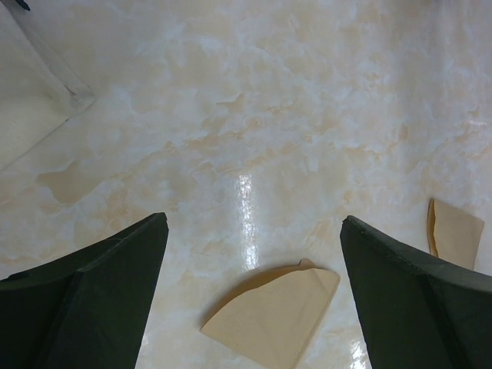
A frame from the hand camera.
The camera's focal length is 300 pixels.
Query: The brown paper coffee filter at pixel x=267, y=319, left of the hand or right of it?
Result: Right, judging by the image.
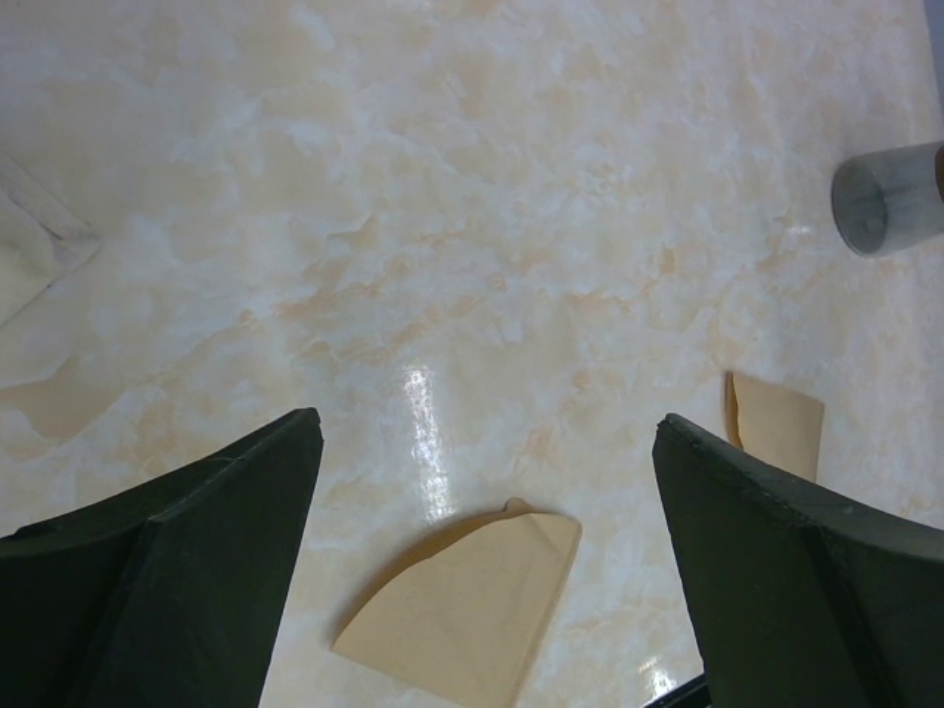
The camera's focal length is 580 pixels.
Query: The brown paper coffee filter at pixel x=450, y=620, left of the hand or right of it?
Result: Left, judging by the image.
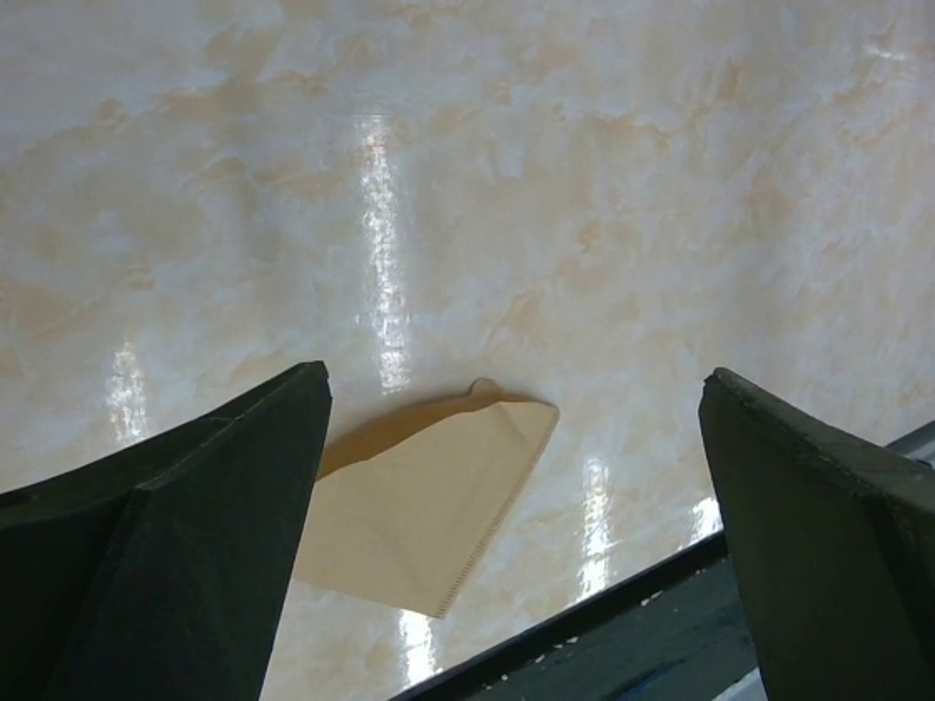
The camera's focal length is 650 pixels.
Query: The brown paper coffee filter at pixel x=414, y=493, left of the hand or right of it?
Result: Left, judging by the image.
